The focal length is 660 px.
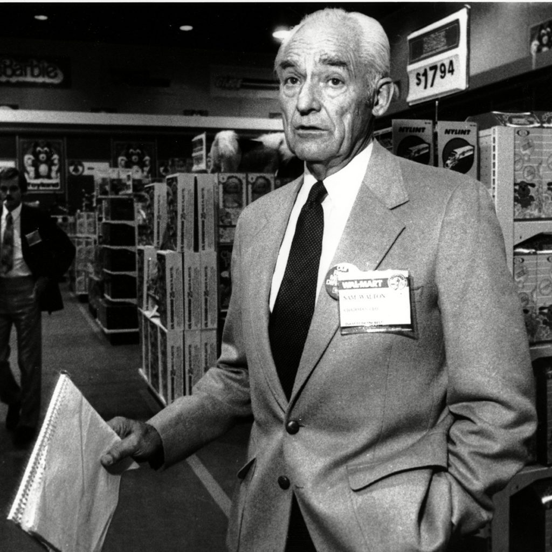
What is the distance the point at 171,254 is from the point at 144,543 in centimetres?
241

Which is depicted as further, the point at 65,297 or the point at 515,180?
the point at 65,297

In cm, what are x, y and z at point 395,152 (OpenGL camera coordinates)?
(42, 43, -229)

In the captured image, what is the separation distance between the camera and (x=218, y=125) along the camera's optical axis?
15.0 meters

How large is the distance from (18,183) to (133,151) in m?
10.7

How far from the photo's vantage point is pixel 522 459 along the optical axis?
1154 millimetres

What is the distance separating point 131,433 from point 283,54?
2.75ft

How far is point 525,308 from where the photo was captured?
7.45ft

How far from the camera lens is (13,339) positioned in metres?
9.12

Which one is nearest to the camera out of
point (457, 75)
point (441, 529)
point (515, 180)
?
point (441, 529)

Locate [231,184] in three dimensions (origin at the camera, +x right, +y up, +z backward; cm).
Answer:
(-37, 76, -541)

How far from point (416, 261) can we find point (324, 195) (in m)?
0.27

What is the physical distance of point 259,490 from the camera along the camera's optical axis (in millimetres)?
1312

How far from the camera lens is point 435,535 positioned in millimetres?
1103

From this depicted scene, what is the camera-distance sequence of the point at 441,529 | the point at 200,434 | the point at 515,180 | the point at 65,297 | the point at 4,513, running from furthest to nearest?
1. the point at 65,297
2. the point at 4,513
3. the point at 515,180
4. the point at 200,434
5. the point at 441,529

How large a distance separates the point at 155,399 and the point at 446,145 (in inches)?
172

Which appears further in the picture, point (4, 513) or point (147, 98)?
point (147, 98)

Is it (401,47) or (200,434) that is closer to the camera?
(200,434)

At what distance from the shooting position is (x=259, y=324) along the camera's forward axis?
1.29 metres

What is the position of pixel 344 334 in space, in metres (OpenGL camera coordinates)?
(0.12, -0.10, -1.18)

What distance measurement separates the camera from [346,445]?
3.88 ft

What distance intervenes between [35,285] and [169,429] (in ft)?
12.6

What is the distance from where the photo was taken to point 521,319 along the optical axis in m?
1.16
